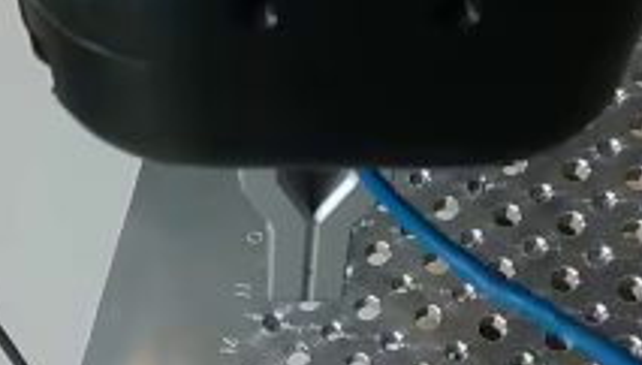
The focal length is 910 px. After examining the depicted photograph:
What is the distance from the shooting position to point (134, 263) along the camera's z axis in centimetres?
31.8

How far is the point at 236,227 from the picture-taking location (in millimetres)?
321

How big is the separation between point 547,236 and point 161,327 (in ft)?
0.43

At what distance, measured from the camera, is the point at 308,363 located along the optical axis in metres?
0.30

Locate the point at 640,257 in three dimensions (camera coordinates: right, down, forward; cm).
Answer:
(10.2, 2.4, 30.4)

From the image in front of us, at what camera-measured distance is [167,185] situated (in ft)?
1.09

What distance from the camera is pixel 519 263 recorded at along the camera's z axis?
306mm

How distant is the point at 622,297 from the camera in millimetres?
303

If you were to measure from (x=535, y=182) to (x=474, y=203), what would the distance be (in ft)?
0.07

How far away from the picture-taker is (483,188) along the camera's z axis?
320 mm

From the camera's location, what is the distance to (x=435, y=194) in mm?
320

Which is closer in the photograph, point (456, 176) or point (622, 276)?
point (622, 276)

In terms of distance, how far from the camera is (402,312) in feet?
0.99

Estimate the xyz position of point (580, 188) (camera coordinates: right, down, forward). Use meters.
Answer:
(0.086, 0.002, 0.316)

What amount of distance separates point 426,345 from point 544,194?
0.07 m

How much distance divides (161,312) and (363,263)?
71mm

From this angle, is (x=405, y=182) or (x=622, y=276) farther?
(x=405, y=182)

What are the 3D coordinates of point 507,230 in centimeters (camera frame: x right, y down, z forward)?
(6.2, 1.6, 31.2)
